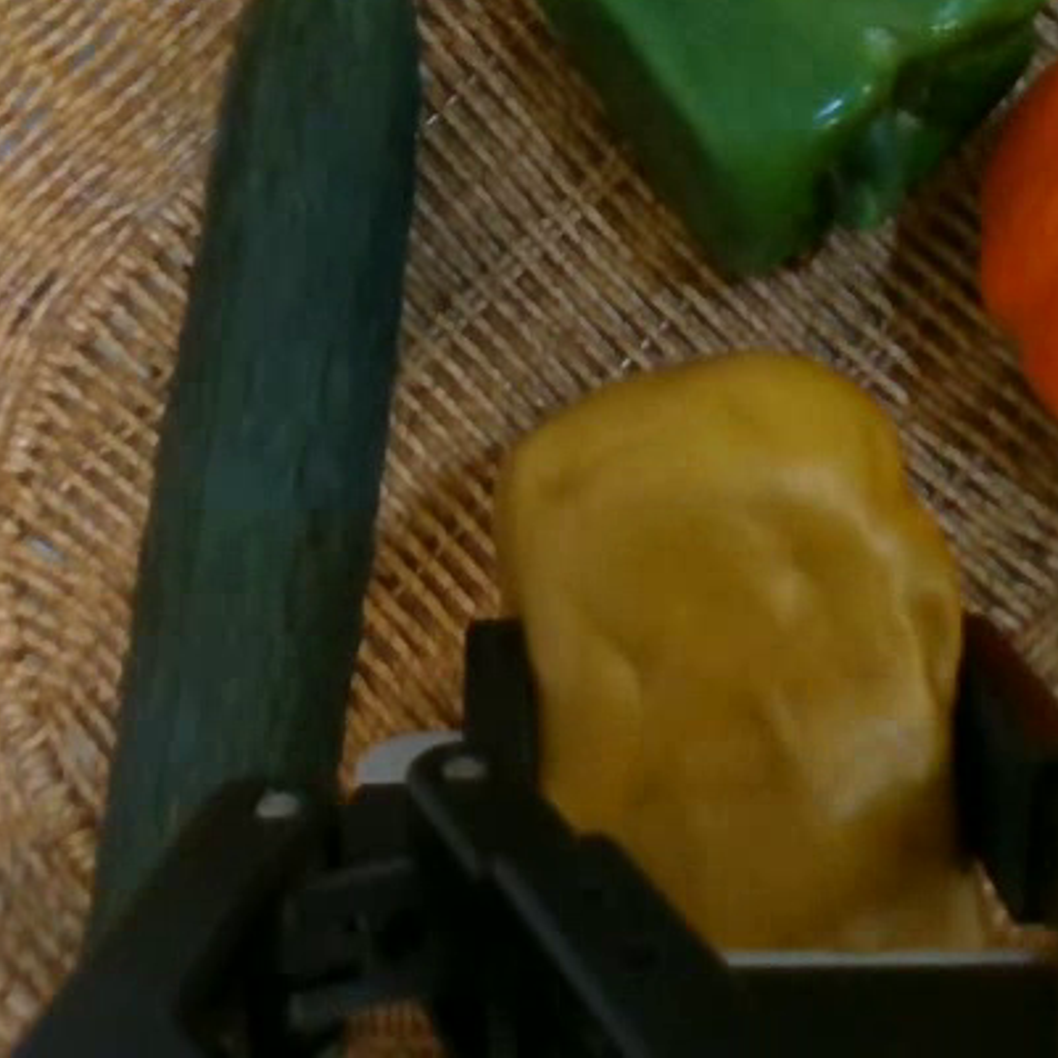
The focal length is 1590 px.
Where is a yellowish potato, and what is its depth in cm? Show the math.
Pixel: (737, 637)
Endpoints: (542, 721), (960, 634)
Size in the image = √((960 - 542)² + (721 - 634)²) = 427 px
Physical size ≈ 4.4 cm
Distance from the camera = focal length × physical size / size in the image = 1590 × 4.4 / 427 = 16.4 cm
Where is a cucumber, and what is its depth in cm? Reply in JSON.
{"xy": [280, 428], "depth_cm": 28.3}
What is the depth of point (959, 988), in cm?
11.1
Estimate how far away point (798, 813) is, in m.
0.158
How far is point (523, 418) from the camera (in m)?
0.313
